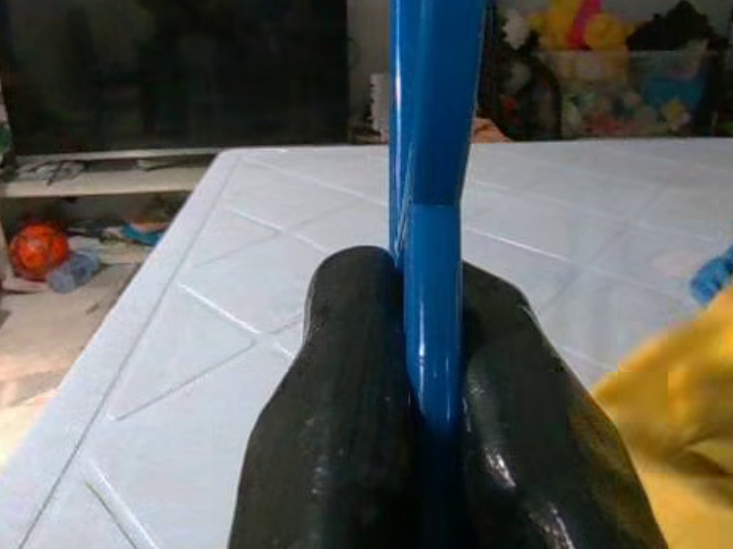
The depth of the surface at column 423, row 127 is 0.07 meters.
distance from the surface at column 311, row 364 to the surface at column 247, row 171 is roughly 0.68 meters
The estimated depth of the surface at column 10, row 513 from the camera is 0.25 meters.
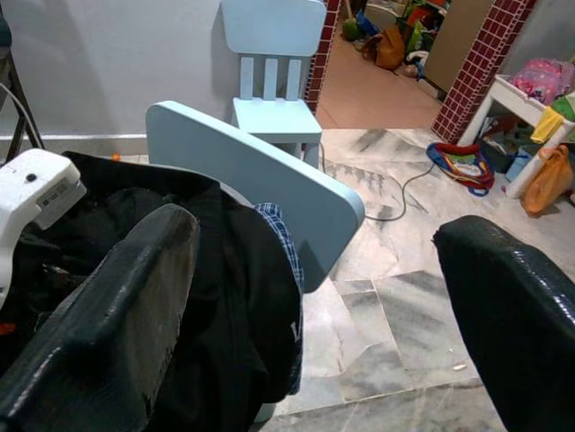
The depth of the surface at column 295, row 186 is 0.45 meters.
distance from the surface at column 163, row 158 to the surface at column 281, row 88 is roughly 0.95 meters
The estimated depth of the surface at column 163, row 158 from the camera is 0.59 meters.
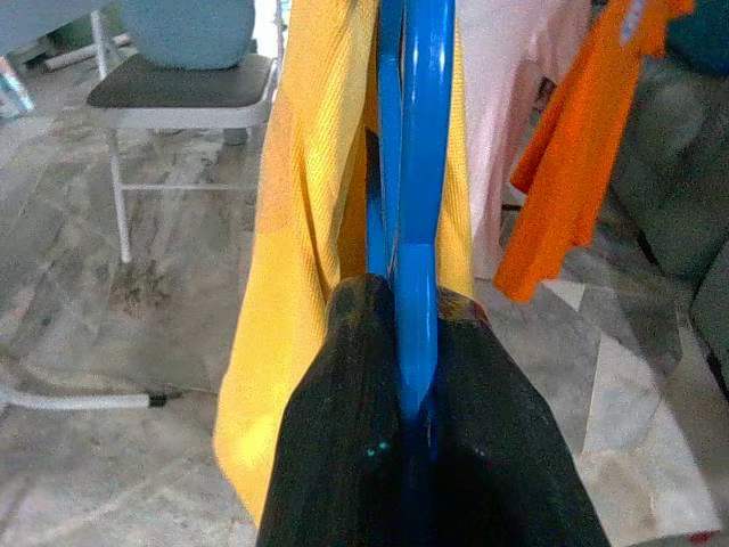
The depth of the surface at column 408, row 226 is 0.07 meters.
distance from the surface at column 690, row 308 to the surface at column 408, row 226 is roughly 1.27 meters
The estimated depth of the orange garment seen at column 571, row 148 from the camera is 0.74 meters.
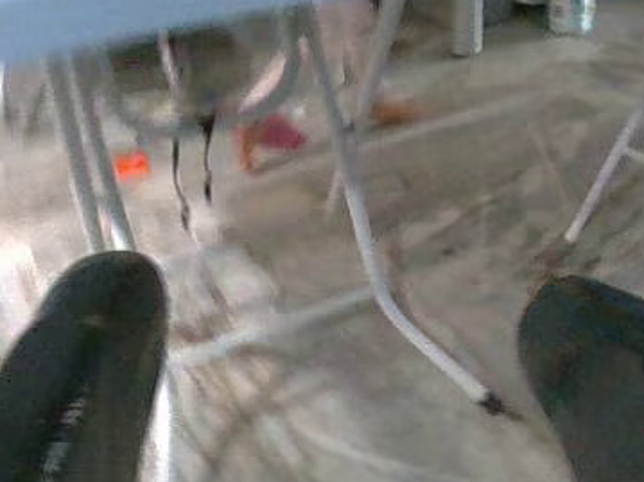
The depth of the surface at column 569, row 339 is 0.09 meters.
distance from the surface at column 569, row 339 to the surface at column 289, row 459 is roughly 0.96 meters
The estimated depth of the surface at column 544, row 361 from the camera is 0.10 meters.
